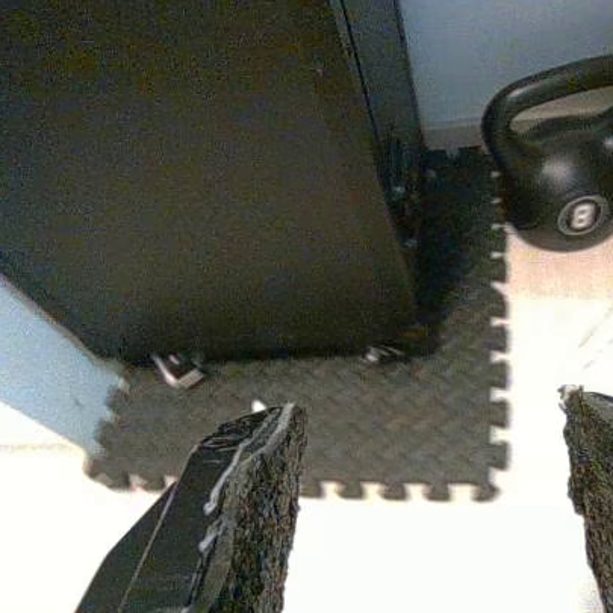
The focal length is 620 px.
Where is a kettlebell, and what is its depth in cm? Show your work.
Position in the image: (572, 149)
Edges: (559, 67), (610, 232)
Size in pixels = √((610 − 559)² + (232 − 67)²) = 173 px
True size ≈ 23.0 cm
Depth = focal length × true size ÷ size in pixels = 620 × 23.0 ÷ 173 = 82.4 cm
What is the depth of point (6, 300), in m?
0.705
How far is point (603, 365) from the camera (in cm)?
77.4
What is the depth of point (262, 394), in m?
0.795
